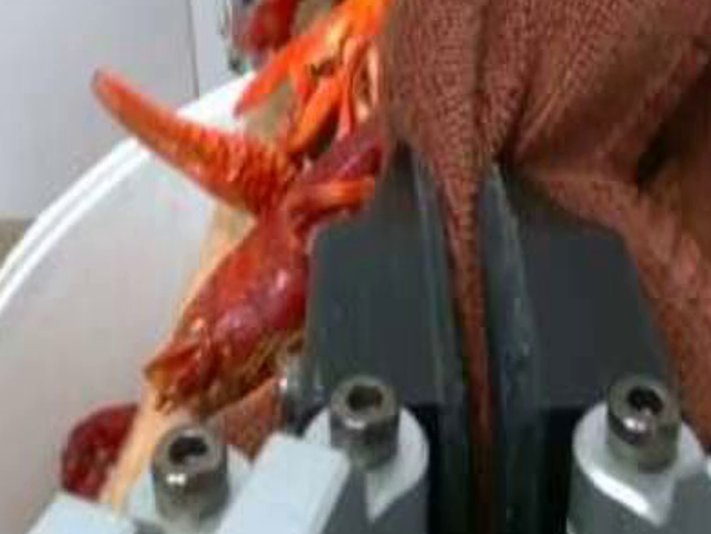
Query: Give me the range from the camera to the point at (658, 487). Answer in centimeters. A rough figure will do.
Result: Roughly 9 centimeters from the viewpoint.
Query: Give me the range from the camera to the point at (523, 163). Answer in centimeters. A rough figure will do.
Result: Roughly 13 centimeters from the viewpoint.
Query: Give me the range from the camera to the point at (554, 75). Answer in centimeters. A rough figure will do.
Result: Roughly 13 centimeters from the viewpoint.
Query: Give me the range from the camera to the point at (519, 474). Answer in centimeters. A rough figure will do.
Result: Roughly 10 centimeters from the viewpoint.
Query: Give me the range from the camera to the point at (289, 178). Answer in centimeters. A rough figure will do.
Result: Roughly 17 centimeters from the viewpoint.
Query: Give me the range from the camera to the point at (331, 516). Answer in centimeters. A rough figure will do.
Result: Roughly 8 centimeters from the viewpoint.
